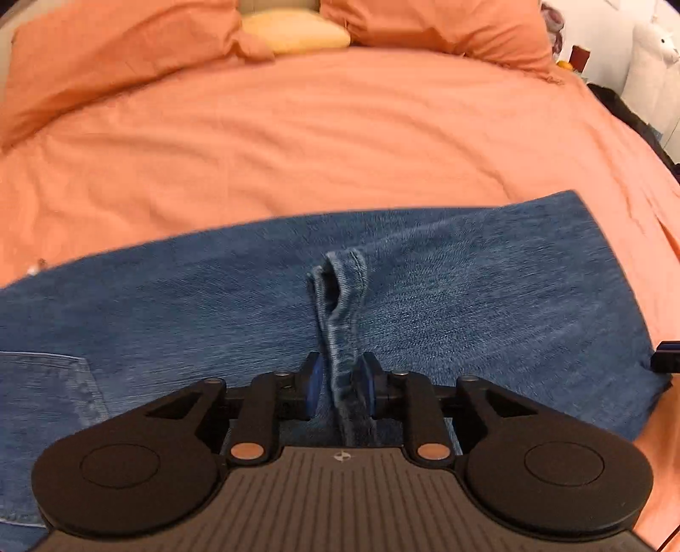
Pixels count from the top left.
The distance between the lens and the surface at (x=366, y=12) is 59 cm.
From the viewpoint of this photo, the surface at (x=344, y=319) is 15 cm away.
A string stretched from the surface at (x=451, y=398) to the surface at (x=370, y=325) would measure 7 cm.
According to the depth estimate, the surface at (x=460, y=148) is 32 cm from the camera.
